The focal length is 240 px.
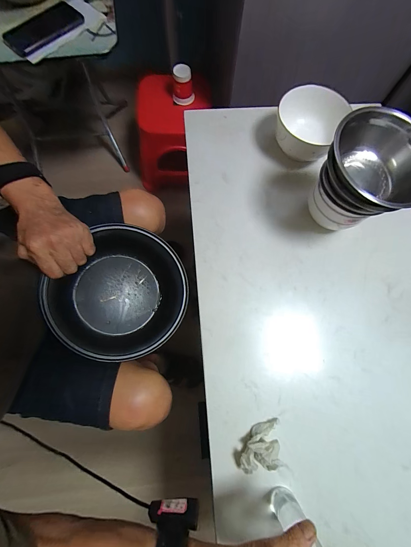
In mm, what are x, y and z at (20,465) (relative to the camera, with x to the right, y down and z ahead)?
(-571, 595, 731)

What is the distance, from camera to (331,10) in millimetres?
618

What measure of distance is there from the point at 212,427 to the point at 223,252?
0.319 metres

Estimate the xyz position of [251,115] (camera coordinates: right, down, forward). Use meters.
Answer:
(0.108, -0.371, 0.575)

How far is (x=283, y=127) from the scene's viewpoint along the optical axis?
0.479 m

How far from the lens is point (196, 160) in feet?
1.774

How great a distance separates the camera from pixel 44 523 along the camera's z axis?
27.0cm

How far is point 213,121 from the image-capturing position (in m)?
0.569

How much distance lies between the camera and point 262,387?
428 millimetres

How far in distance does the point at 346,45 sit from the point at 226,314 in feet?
2.956

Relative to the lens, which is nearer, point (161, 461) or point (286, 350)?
point (286, 350)

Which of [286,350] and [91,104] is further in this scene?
[91,104]

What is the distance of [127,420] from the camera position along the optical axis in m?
0.381

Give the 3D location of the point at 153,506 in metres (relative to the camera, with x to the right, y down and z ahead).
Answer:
(-0.076, 0.342, 0.341)

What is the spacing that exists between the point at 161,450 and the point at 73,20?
46.33 inches

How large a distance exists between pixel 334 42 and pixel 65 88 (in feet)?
2.909

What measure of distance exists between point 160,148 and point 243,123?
310 millimetres

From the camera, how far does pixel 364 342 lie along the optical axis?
45.2 centimetres

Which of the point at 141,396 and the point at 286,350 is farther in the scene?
the point at 286,350

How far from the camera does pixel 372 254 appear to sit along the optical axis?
49.3 cm

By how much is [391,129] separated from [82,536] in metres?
0.698

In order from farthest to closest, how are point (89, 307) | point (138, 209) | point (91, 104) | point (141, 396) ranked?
point (91, 104) → point (138, 209) → point (89, 307) → point (141, 396)

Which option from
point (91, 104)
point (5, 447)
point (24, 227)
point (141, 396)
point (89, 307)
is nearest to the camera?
point (24, 227)
